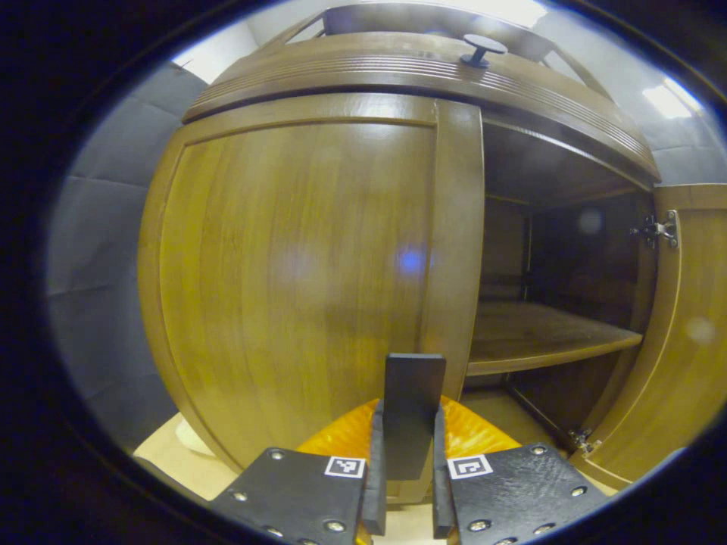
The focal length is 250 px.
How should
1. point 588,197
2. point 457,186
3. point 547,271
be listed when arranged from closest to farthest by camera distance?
point 457,186
point 588,197
point 547,271

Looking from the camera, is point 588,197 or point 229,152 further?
point 588,197

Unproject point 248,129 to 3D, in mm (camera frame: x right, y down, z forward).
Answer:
(-94, -122, 139)

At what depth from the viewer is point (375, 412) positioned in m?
0.120

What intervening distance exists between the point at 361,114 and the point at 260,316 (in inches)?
6.57

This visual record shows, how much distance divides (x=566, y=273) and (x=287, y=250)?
499 mm

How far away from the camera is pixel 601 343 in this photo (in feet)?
0.528

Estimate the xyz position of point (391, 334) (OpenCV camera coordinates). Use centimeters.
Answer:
(1.6, 4.3, 14.2)

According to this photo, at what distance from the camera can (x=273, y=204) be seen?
140 mm

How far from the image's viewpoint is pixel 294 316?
14.3cm

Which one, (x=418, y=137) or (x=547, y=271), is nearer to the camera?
(x=418, y=137)

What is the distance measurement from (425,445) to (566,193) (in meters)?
0.440

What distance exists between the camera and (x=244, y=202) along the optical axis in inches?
5.53

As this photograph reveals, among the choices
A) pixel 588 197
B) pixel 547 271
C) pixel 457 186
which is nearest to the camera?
pixel 457 186

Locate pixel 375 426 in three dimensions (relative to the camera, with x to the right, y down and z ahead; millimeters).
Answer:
(3, 91, 103)

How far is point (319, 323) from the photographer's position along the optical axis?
14.3 centimetres

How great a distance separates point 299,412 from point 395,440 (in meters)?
0.076

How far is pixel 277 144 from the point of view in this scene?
0.452 feet

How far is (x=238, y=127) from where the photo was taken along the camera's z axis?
14.0 centimetres

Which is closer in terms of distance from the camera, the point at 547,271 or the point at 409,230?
the point at 409,230

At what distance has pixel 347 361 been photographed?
0.475 feet

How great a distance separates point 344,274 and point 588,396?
1.501 feet

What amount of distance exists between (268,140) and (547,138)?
0.789ft
